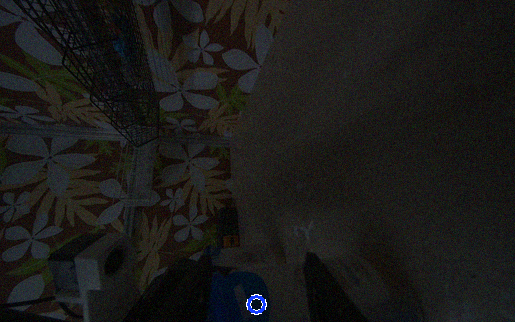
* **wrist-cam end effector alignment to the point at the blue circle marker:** Left: 0.1 centimetres, down: 4.3 centimetres.
